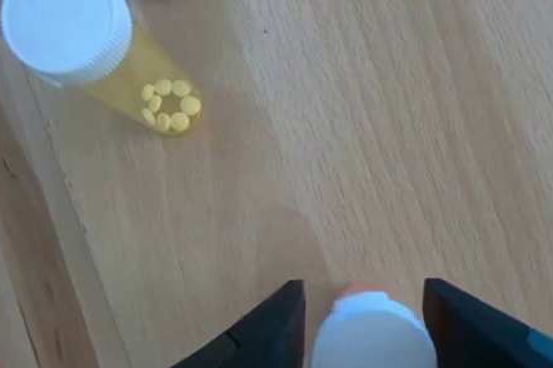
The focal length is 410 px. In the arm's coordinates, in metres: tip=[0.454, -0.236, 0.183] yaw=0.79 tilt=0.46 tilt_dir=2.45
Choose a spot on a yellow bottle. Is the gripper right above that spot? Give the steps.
Yellow bottle: at (78, 41)
Spot straight below the gripper: (371, 295)
Offset right in the picture ≈ -0.065 m
Offset up in the picture ≈ 0.058 m
Picture right, in the arm's axes = (cos(yaw), sin(yaw)) = (cos(0.79), sin(0.79)) = (0.704, 0.710)
Picture up, in the arm's axes = (-sin(yaw), cos(yaw)) = (-0.710, 0.704)
Move = offset right * picture right + offset up * picture up = -0.065 * (0.704, 0.710) + 0.058 * (-0.710, 0.704) = (-0.087, -0.005) m
Target = tip + move = (0.454, -0.236) + (-0.087, -0.005) = (0.367, -0.241) m
Distance to move = sqrt((-0.087)^2 + (-0.005)^2) = 0.087 m
Lined up (within 0.02 m)? 0.087 >= 0.02, so no
